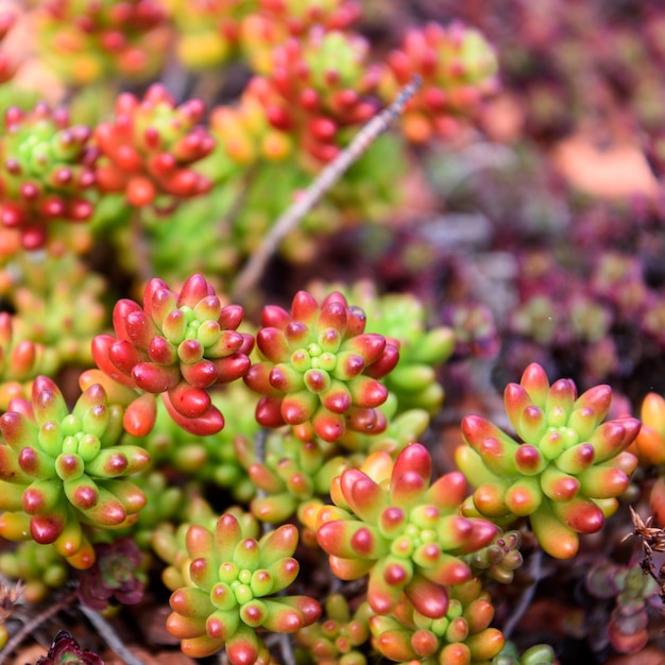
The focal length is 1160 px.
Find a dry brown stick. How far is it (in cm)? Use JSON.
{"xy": [320, 191], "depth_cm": 27.1}
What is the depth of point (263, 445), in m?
0.247
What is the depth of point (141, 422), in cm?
21.7
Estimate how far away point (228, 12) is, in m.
0.322
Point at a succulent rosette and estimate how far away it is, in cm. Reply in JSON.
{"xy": [550, 461], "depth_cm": 21.6}
